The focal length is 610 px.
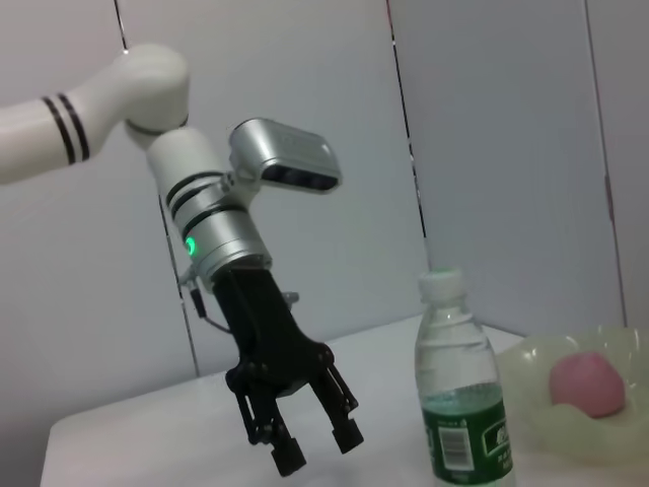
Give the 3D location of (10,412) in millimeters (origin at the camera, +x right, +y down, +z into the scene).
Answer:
(-433, 226, 836)

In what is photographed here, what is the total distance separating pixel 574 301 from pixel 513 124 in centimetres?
22.3

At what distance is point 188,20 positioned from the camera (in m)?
0.875

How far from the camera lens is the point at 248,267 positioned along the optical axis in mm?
477

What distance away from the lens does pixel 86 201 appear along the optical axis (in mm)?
850

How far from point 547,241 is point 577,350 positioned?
15.5 centimetres

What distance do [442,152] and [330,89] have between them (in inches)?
7.85

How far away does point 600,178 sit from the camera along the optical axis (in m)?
0.639

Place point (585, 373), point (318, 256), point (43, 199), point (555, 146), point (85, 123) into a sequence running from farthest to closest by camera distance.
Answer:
point (318, 256) → point (43, 199) → point (555, 146) → point (585, 373) → point (85, 123)

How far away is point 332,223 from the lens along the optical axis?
0.962 meters

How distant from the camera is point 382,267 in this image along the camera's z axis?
0.994 meters

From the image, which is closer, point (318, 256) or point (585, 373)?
point (585, 373)

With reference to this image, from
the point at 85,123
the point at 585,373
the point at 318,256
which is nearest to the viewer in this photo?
the point at 85,123

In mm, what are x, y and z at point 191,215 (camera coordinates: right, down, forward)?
(-112, -24, 491)

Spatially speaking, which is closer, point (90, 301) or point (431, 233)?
point (90, 301)

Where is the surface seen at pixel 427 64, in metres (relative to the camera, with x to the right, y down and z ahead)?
(0.139, -0.262, 0.894)

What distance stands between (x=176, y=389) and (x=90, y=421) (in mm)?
117

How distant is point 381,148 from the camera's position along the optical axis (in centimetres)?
97.8

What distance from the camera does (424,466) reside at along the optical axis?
532 mm

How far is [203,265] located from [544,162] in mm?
432

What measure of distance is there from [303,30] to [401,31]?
148 mm

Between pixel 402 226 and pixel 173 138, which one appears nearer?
pixel 173 138

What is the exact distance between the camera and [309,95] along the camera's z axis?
0.937 m
